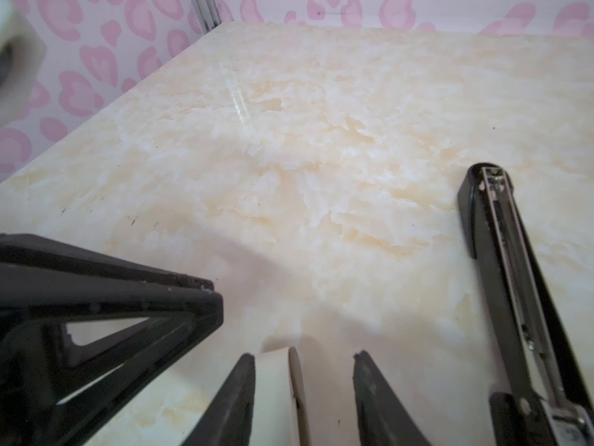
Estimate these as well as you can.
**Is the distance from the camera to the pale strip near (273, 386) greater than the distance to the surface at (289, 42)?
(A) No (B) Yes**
A

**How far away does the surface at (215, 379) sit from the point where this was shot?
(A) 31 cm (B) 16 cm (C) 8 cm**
B

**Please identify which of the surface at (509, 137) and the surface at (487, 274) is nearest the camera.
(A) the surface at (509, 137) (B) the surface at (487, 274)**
B

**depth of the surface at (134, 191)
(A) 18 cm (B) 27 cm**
B

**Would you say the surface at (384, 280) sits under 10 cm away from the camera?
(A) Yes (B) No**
B

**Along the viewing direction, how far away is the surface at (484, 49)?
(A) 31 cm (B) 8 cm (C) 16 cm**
A

